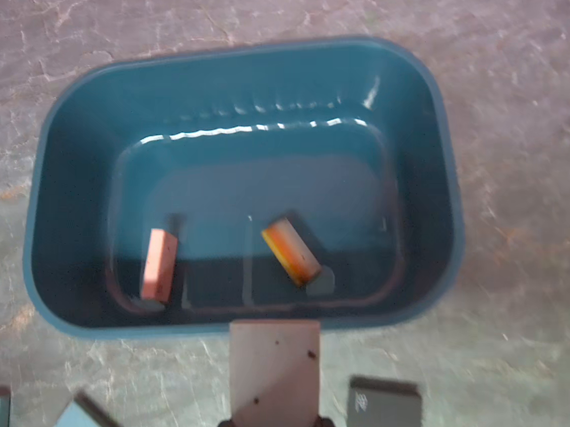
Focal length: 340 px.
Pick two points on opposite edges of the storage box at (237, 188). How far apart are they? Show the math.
Real size: about 24.6 cm
Opposite edges: (30, 200), (456, 177)
Apparent size = sqrt((456 - 30)^2 + (200 - 177)^2) = 427 px
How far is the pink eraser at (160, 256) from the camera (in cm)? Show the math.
Real size: about 4.4 cm
Opposite edges: (154, 300), (165, 231)
Apparent size = sqrt((165 - 154)^2 + (300 - 231)^2) = 70 px
Depth = focal length * real size / apparent size = 340 * 4.4 / 70 = 21.4 cm
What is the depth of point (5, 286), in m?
0.26
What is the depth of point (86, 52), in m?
0.31
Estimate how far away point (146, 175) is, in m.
0.27
